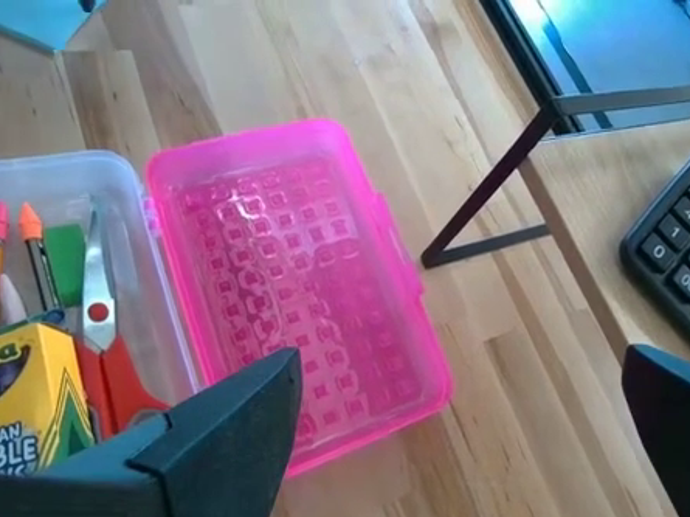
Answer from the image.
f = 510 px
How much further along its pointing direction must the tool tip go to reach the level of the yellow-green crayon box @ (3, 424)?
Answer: 84 mm.
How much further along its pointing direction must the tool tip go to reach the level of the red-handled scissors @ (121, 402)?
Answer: 136 mm.
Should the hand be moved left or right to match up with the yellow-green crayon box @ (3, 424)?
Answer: Left.
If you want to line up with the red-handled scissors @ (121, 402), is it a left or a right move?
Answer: Left.
